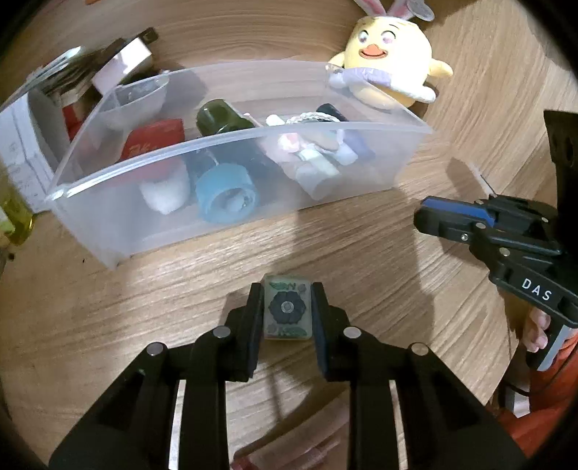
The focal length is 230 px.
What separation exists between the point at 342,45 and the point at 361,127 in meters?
0.352

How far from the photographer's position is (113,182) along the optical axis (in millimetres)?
78

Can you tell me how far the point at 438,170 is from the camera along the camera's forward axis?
24.1 centimetres

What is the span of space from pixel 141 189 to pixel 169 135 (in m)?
0.093

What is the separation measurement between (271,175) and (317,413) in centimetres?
13.8

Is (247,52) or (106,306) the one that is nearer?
(106,306)

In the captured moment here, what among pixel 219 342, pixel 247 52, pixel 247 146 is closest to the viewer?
pixel 219 342

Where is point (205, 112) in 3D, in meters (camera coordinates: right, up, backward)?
(-0.071, 0.105, -0.162)

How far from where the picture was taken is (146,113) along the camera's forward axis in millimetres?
178

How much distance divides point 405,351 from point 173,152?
0.409ft

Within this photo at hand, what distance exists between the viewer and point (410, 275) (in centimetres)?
15.0

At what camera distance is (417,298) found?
13.9 centimetres

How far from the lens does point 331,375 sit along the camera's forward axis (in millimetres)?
66

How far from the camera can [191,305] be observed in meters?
0.121

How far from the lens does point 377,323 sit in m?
0.127

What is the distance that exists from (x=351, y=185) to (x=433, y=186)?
0.130 meters

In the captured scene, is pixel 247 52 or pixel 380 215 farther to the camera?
pixel 247 52

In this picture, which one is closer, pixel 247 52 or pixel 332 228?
pixel 332 228

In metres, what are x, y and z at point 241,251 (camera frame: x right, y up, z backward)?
(-0.032, -0.011, -0.147)

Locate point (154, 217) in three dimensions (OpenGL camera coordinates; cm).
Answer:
(-7.6, 1.0, -11.1)

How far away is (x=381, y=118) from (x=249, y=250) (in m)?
0.174

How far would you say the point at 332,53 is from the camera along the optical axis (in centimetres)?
31.3

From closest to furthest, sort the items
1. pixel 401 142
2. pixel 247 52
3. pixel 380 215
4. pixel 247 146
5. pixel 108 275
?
pixel 247 146
pixel 108 275
pixel 401 142
pixel 380 215
pixel 247 52
